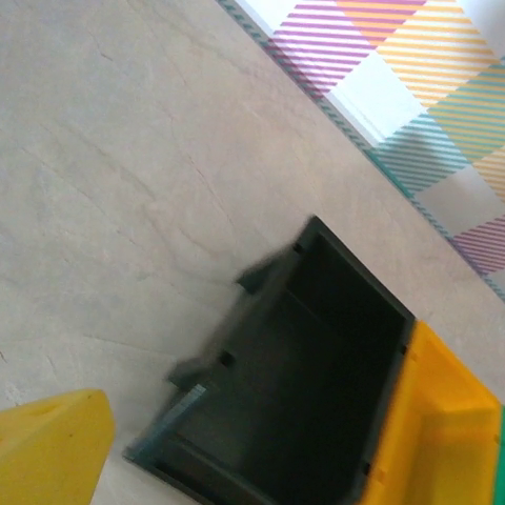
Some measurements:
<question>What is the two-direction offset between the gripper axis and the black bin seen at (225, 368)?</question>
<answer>left 4.9 cm, down 8.5 cm</answer>
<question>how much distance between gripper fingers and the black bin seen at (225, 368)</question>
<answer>around 14.8 cm</answer>
